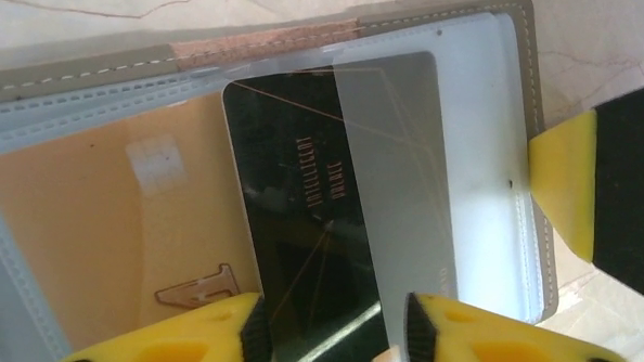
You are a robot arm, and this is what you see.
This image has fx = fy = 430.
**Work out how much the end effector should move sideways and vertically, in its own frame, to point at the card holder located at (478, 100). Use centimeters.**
3.7 right, 3.6 up

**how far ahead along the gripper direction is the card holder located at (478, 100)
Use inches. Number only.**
1.6

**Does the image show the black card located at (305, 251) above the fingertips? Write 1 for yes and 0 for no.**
1

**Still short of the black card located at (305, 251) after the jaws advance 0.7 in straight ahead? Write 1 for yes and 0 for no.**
0

